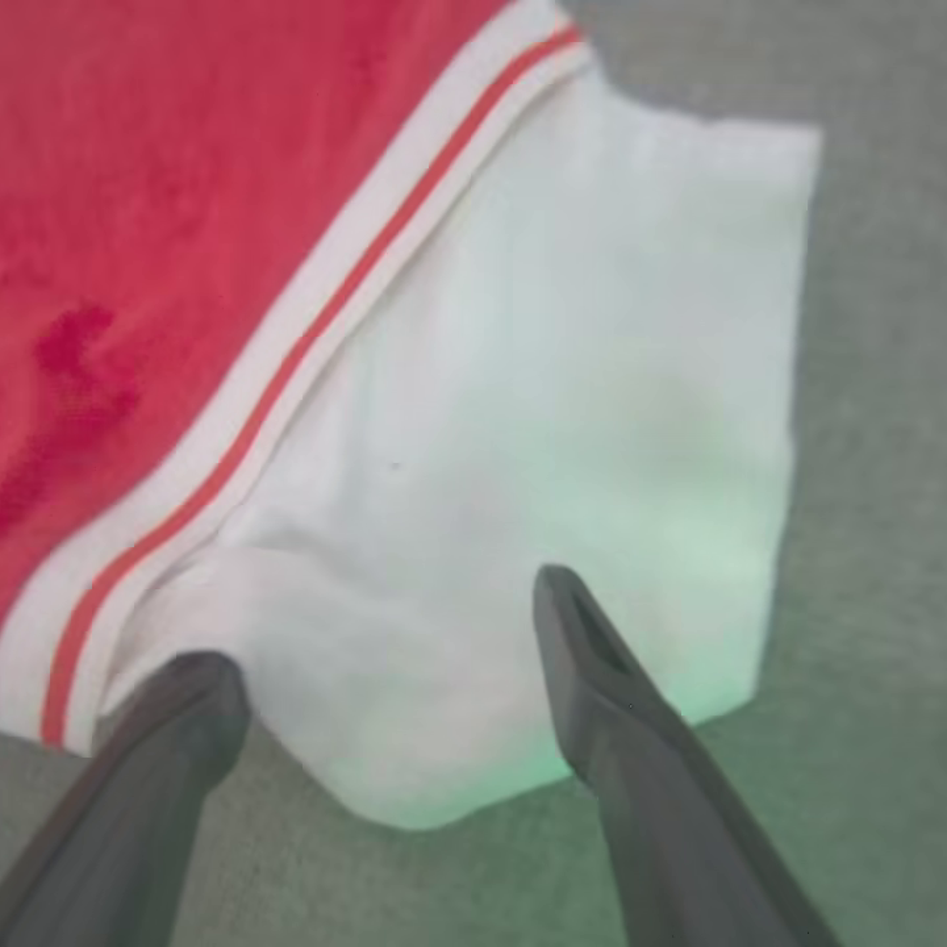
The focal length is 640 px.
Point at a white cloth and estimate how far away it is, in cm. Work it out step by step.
Position in the image: (617, 445)
Opposite edges: (358, 331), (762, 649)
Apparent size = √((762 − 358)² + (649 − 331)²) = 514 px
True size ≈ 9.5 cm
Distance from the camera = focal length × true size ÷ apparent size = 640 × 9.5 ÷ 514 = 11.8 cm
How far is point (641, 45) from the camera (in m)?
0.127
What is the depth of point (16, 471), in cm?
12.8
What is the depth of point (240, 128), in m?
0.133
